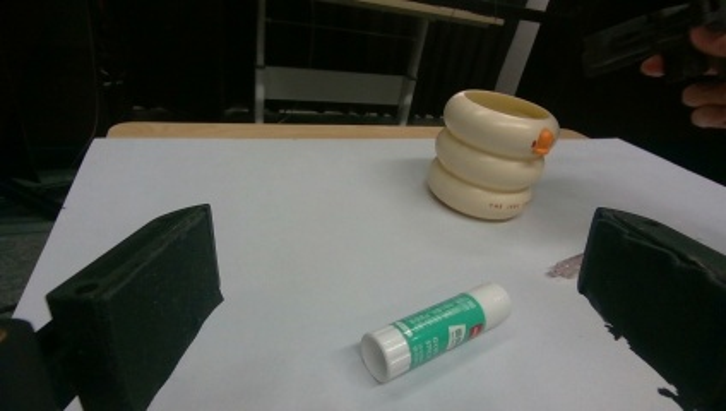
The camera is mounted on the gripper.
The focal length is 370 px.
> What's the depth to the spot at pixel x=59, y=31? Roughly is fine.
1150 mm.
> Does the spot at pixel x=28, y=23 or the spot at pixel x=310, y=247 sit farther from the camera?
The spot at pixel x=28, y=23.
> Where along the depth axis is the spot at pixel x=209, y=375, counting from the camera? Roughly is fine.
178 mm.
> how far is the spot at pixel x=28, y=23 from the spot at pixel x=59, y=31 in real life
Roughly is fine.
71 mm.
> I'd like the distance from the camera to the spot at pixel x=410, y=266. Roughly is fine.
274 mm.
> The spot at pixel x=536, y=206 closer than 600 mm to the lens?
Yes.
